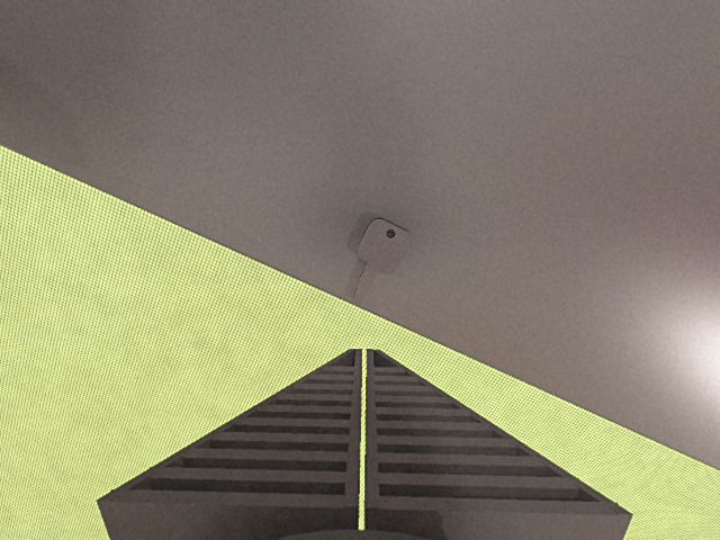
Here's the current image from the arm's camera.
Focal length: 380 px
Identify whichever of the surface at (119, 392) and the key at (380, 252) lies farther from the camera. surface at (119, 392)
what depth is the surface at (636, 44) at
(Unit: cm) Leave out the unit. 14.1
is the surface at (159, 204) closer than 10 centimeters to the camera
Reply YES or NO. NO
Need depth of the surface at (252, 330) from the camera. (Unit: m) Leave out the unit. 0.994
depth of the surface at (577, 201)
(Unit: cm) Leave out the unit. 16.1
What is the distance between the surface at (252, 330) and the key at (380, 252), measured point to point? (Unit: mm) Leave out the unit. 889
